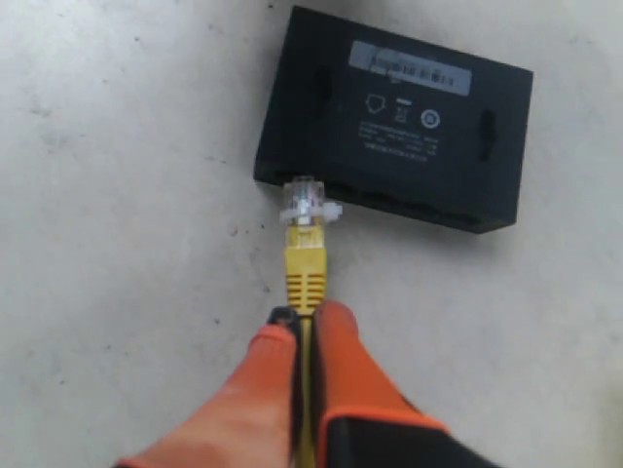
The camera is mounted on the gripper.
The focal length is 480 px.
<question>Point to the black network box, then give the depth in meters.</question>
<answer>(394, 116), 0.147 metres</answer>
